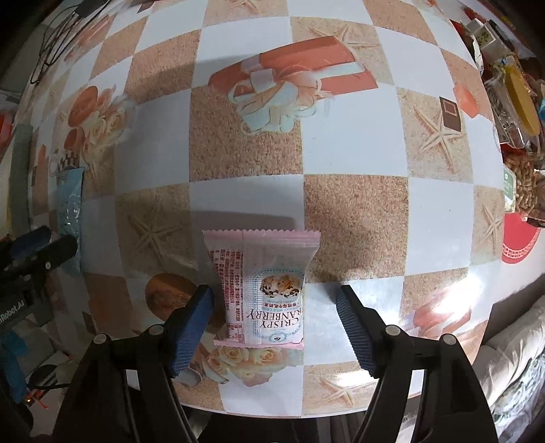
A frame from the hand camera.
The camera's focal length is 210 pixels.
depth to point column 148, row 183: 14.0 cm.
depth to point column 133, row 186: 14.1 cm.
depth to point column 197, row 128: 13.1 cm.
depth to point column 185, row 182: 13.8 cm.
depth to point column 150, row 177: 13.9 cm.
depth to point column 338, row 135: 12.7 cm.
